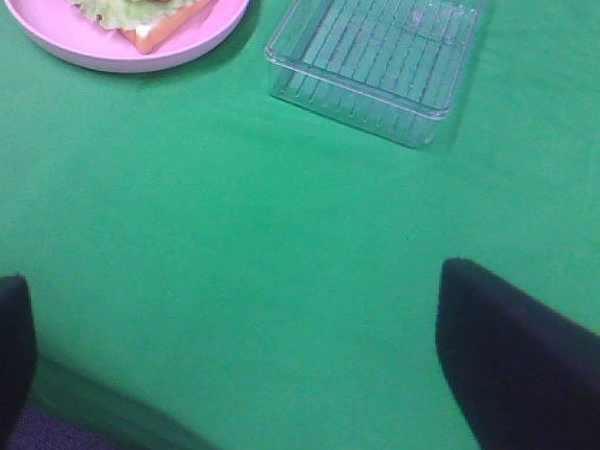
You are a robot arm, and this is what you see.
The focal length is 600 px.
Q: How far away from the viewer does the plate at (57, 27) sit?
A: Estimated at 0.482 metres.
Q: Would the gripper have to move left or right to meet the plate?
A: Confirmed: left.
